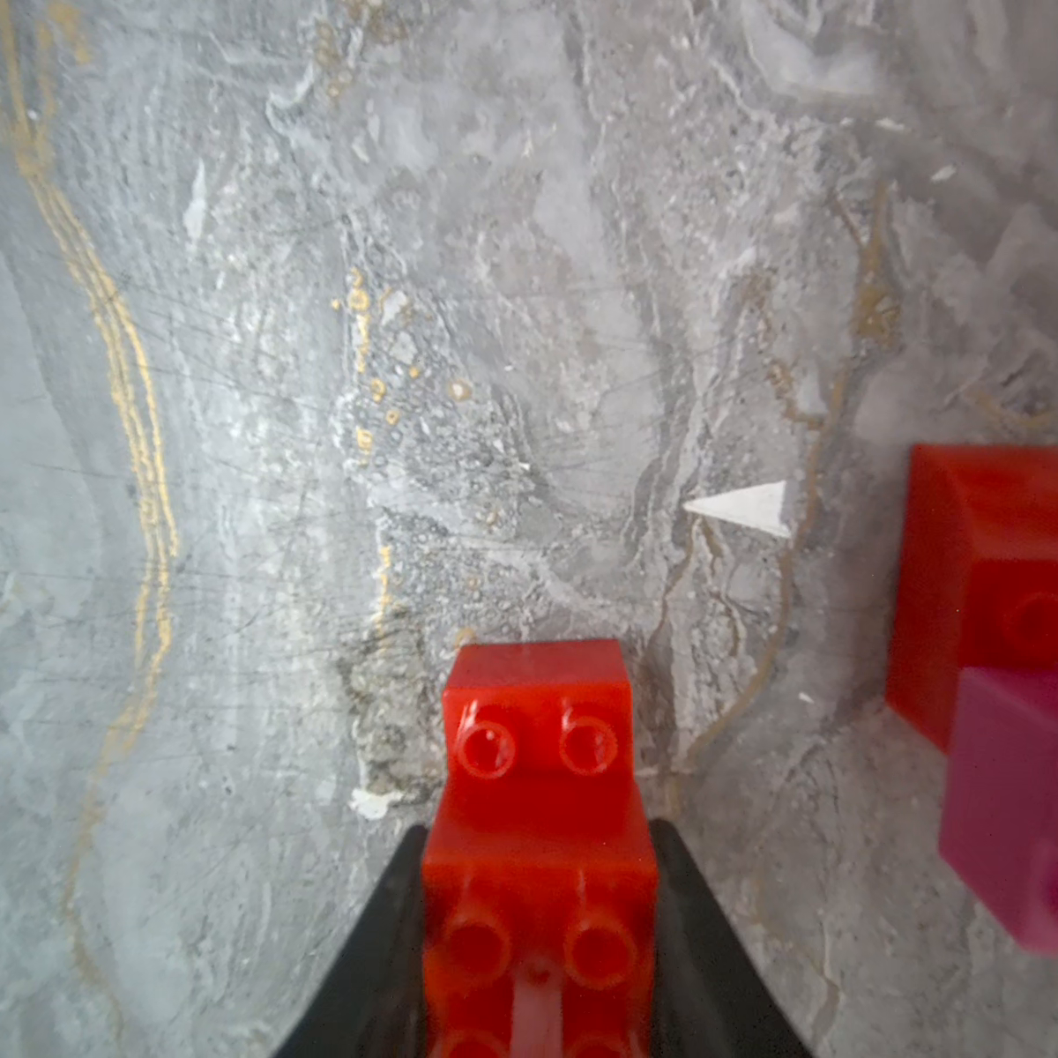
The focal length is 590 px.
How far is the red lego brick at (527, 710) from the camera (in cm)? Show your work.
Real span ≈ 2.9 cm
Opposite edges: (444, 714), (631, 706)
Apparent span = sqrt((631 - 444)^2 + (714 - 706)^2) = 187 px
Depth = focal length * real span / apparent span = 590 * 2.9 / 187 = 9.1 cm
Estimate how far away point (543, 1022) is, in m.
0.07
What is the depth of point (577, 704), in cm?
9.0
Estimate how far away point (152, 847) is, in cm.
12.6
